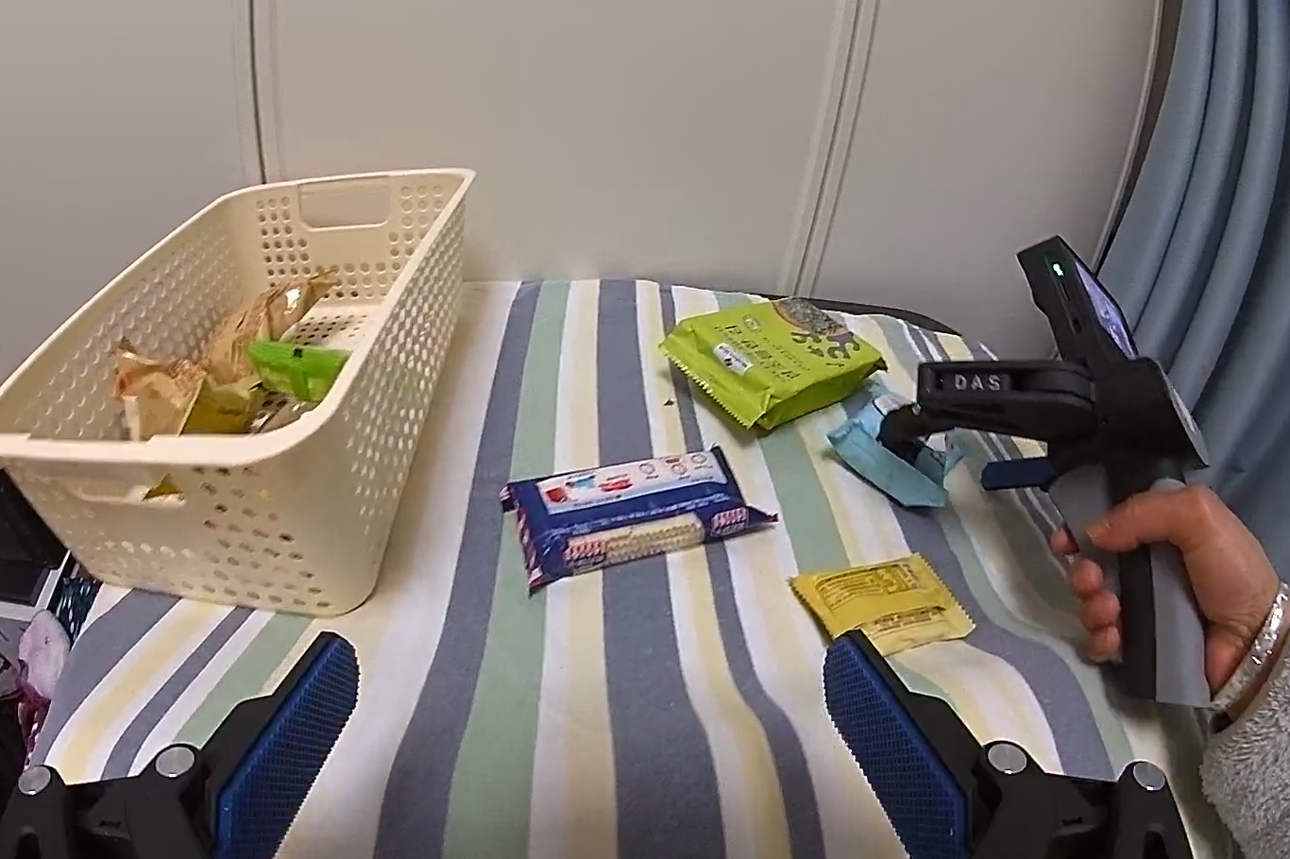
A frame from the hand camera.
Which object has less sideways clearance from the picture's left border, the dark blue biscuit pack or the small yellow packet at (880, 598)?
The dark blue biscuit pack.

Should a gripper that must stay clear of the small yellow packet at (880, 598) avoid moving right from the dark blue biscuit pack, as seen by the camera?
Yes.

